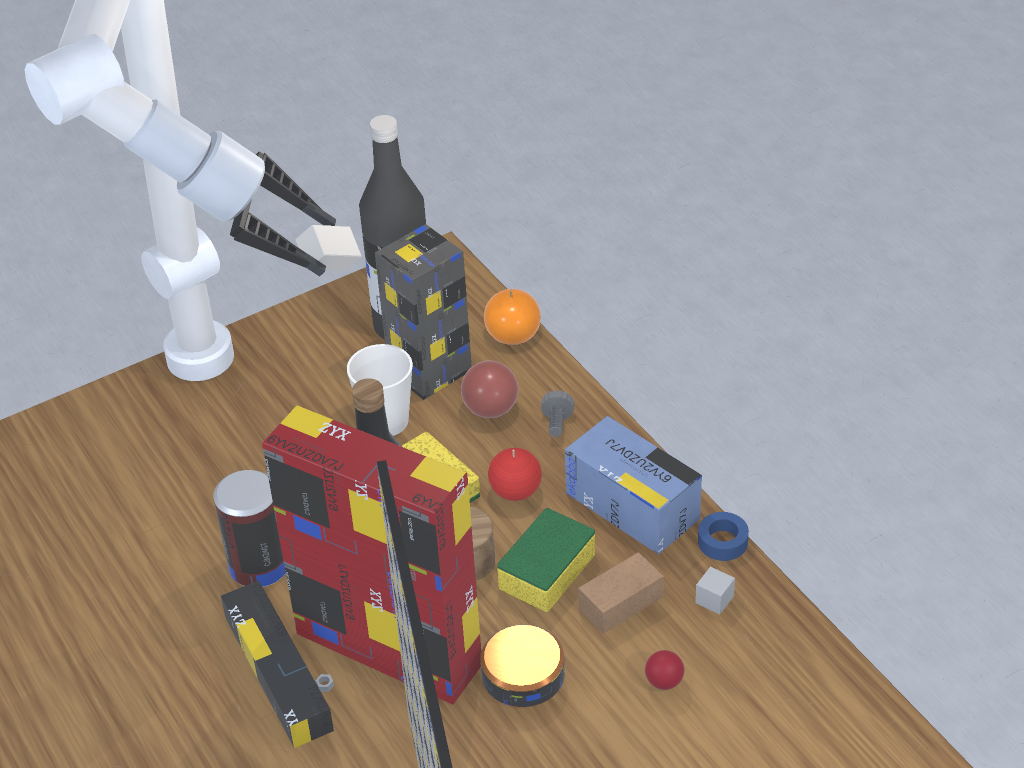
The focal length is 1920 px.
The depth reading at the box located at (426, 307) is 218 centimeters.
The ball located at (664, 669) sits 192 centimeters from the camera.
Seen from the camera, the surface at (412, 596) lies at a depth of 148 centimeters.
